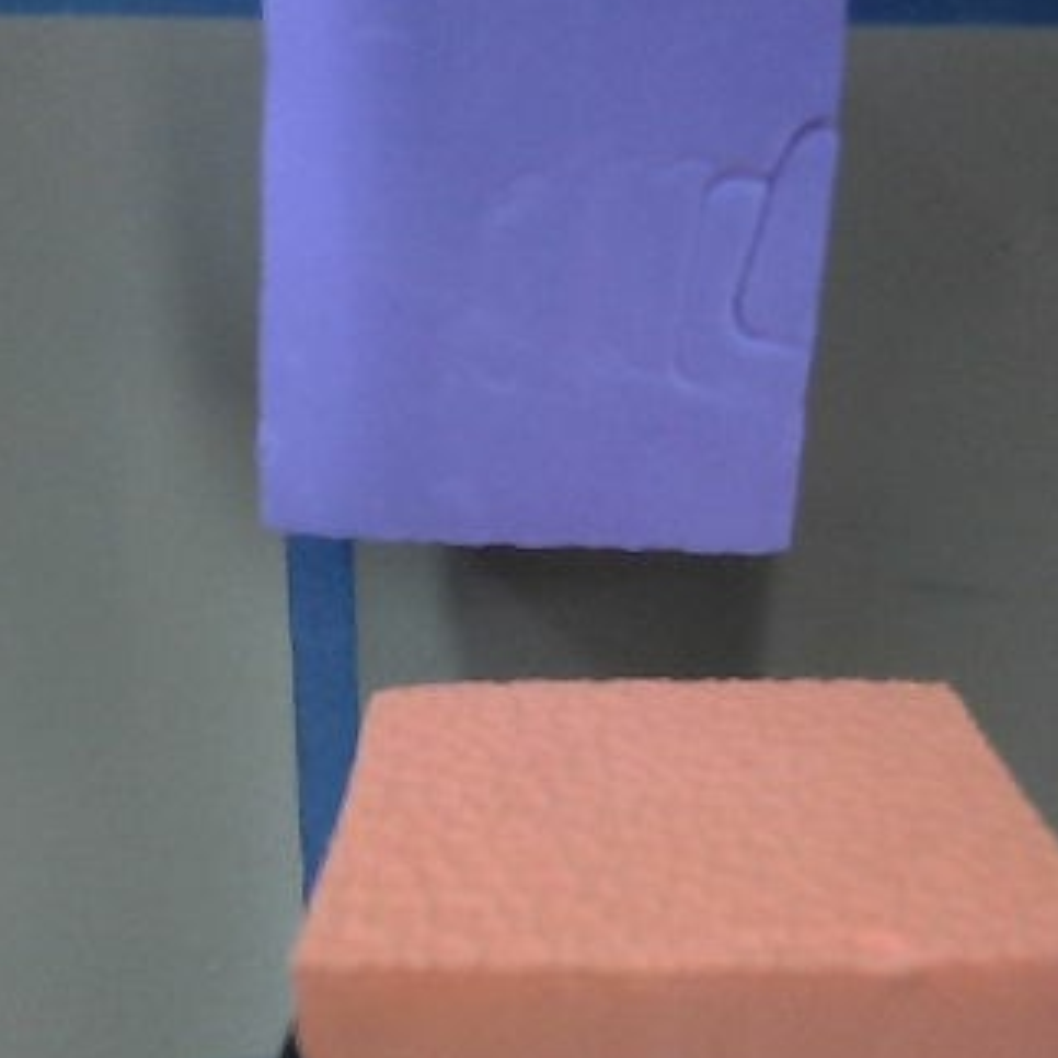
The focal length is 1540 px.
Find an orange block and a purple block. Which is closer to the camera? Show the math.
Orange block: at (721, 1010), depth ≈ 10.7 cm
Purple block: at (553, 156), depth ≈ 15.3 cm
Comparison: 10.7 < 15.3
Closer to the camera: orange block
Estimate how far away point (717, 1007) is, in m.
0.107
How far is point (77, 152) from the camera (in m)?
0.212
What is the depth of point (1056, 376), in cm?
22.3
